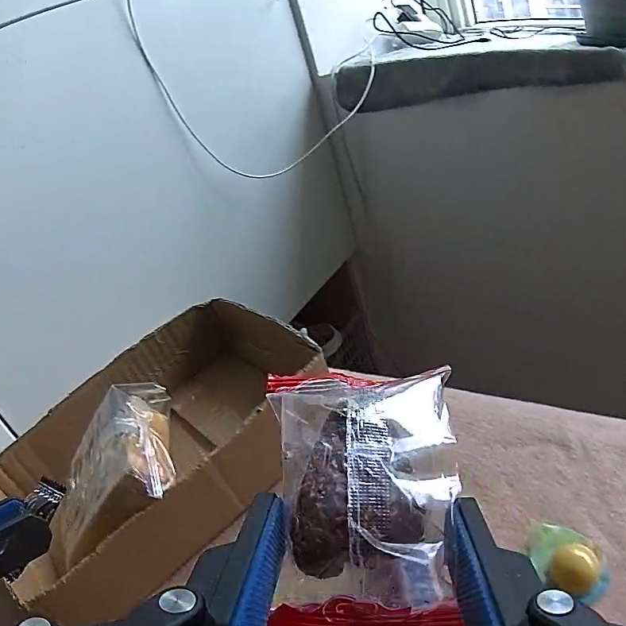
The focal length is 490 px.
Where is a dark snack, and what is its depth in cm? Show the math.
Location: (345, 486)
Endpoints: (321, 431), (367, 561)
Size in the image = sqrt((367 - 321)**2 + (561 - 431)**2) = 138 px
Physical size ~ 3.3 cm
Distance = focal length * physical size / size in the image = 490 * 3.3 / 138 = 11.7 cm
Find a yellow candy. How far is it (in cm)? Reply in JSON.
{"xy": [574, 569], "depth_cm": 21.4}
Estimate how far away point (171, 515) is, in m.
0.261
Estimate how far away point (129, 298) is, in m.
0.472
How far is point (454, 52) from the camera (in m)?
0.541
